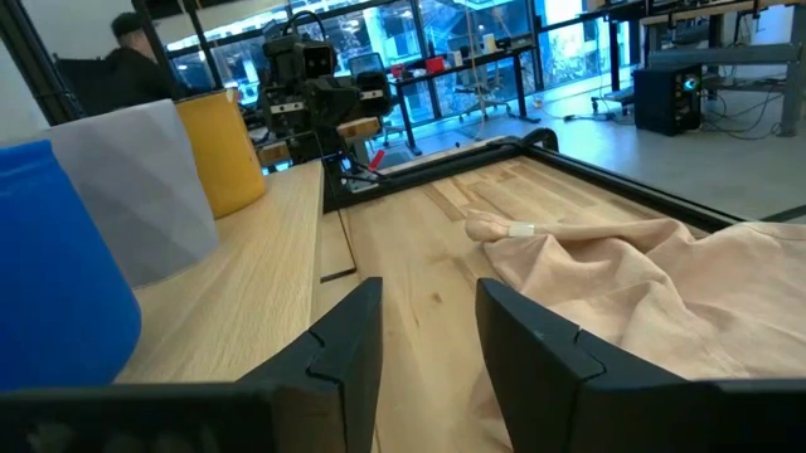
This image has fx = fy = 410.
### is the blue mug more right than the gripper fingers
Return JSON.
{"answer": false}

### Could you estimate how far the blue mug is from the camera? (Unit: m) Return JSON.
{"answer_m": 0.140}

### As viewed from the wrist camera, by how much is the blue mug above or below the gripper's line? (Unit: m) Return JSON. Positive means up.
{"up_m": -0.019}

